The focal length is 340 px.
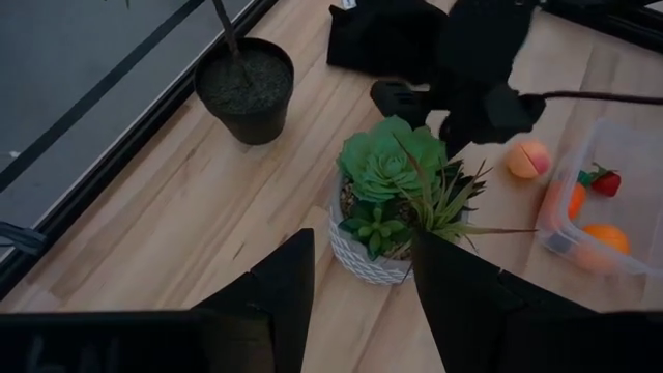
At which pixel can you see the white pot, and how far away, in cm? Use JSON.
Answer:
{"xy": [378, 259], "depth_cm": 29.0}

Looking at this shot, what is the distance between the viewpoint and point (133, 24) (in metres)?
1.69

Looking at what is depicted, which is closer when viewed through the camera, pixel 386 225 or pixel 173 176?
pixel 386 225

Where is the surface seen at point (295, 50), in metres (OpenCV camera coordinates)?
(-0.063, -0.228, 0.547)

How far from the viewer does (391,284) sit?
1.318 feet

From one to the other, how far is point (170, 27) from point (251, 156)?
1.63 metres

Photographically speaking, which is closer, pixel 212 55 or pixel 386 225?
pixel 386 225

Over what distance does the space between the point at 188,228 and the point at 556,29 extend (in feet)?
2.29

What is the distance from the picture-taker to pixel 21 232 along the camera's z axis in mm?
380

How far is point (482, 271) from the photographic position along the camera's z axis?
0.07 meters

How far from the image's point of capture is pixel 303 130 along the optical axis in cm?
48.3

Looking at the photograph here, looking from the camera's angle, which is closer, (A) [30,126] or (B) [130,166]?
(B) [130,166]

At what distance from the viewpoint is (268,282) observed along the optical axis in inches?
2.71

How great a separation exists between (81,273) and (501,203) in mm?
534

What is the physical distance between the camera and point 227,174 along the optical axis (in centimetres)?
45.0

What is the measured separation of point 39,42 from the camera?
160.6 cm

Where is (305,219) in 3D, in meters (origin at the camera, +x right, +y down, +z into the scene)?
(-0.037, 0.037, 0.429)

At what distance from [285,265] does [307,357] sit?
33.4 cm
